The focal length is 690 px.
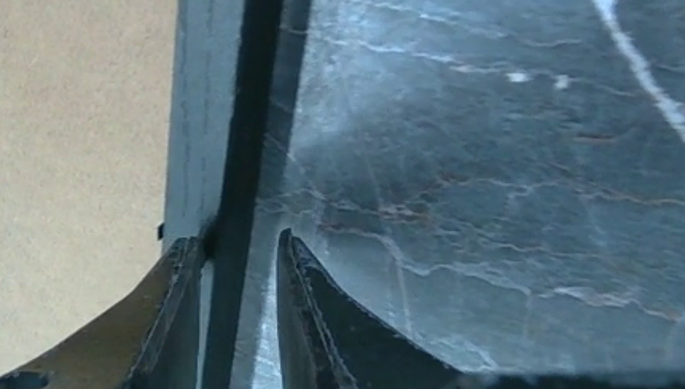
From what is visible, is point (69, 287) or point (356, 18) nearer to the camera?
point (356, 18)

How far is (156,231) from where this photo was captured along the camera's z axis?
0.17m

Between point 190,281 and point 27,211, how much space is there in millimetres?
93

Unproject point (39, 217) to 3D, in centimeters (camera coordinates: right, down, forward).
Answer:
(-8.4, 0.7, 18.2)

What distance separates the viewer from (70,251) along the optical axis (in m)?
0.18

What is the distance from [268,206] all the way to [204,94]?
1.20 inches

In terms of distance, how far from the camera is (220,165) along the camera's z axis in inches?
5.83

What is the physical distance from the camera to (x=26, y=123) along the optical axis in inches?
6.63

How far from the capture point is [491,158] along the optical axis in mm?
130

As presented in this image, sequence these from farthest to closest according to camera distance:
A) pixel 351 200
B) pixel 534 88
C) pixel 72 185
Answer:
pixel 72 185, pixel 351 200, pixel 534 88

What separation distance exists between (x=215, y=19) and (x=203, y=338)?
8.1 cm

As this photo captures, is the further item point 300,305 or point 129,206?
point 129,206

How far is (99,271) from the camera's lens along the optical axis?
7.10 inches

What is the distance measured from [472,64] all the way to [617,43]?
0.075 feet

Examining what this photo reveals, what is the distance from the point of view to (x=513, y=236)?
0.443 ft

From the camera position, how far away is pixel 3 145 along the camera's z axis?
0.17m

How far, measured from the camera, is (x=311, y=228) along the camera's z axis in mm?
154

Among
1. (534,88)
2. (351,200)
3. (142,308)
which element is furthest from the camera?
(351,200)

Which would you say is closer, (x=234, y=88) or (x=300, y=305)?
(x=300, y=305)

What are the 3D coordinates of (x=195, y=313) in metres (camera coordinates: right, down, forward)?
(-0.026, 0.021, 0.120)

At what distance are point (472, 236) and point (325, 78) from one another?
0.04 m

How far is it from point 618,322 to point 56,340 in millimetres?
154

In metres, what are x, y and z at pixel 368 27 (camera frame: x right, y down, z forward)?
(0.004, -0.031, 0.129)
